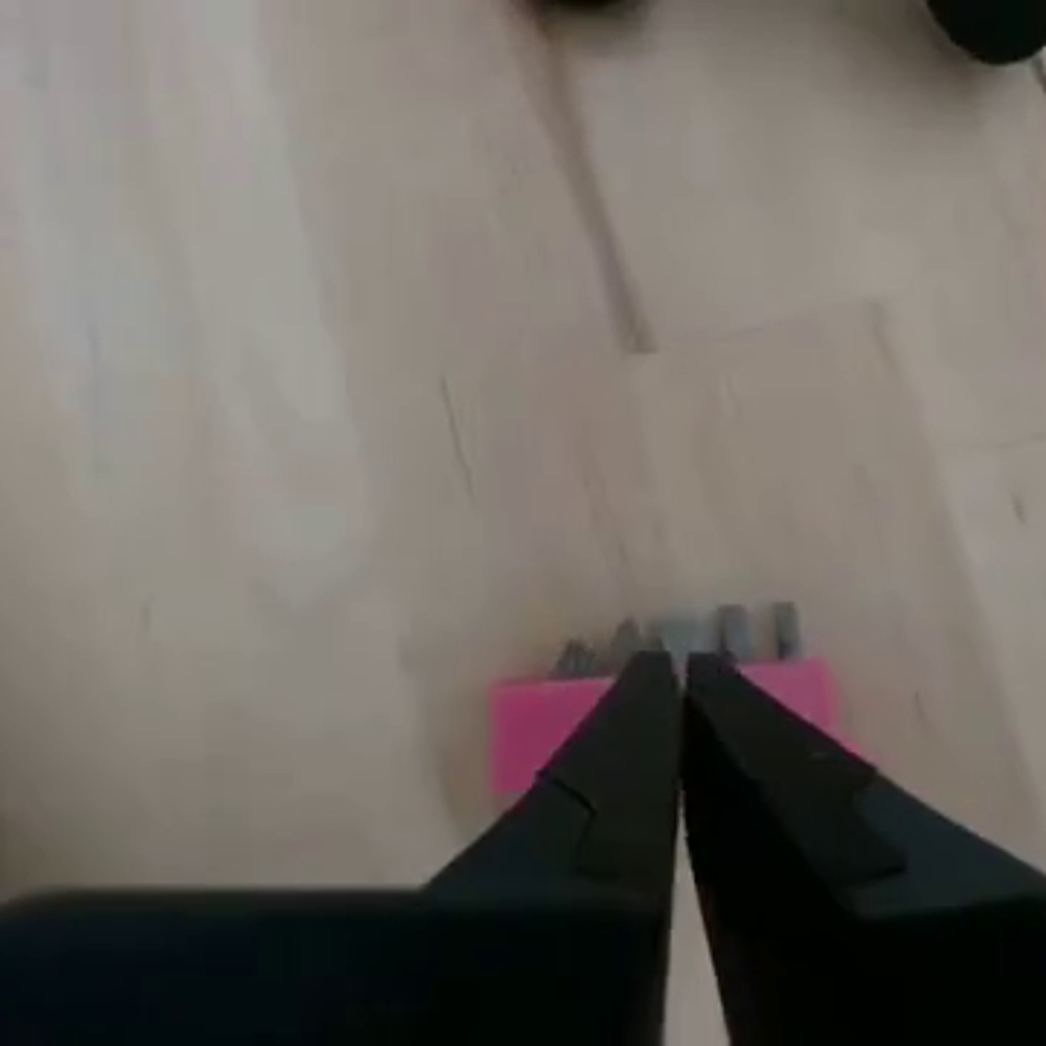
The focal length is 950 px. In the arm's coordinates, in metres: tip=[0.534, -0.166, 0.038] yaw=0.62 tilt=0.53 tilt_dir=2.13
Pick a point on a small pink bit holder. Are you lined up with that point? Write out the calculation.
Small pink bit holder: pixel (533, 724)
Going straight down, the gripper lands at: (648, 689)
Error right in the picture ≈ -0.017 m
Error up in the picture ≈ -0.005 m
Picture right, in the arm's axes = (cos(yaw), sin(yaw)) = (cos(0.62), sin(0.62)) = (0.814, 0.581)
Picture up, in the arm's axes = (-sin(yaw), cos(yaw)) = (-0.581, 0.814)
Move = error right · picture right + error up · picture up = -0.017 · (0.814, 0.581) + (-0.005) · (-0.581, 0.814) = (-0.011, -0.014) m
New position = tip + move = (0.534, -0.166) + (-0.011, -0.014) = (0.523, -0.180) m
Distance to move = √((-0.011)² + (-0.014)²) = 0.018 m
Lined up (within 0.02 m)? 0.018 < 0.02, so yes
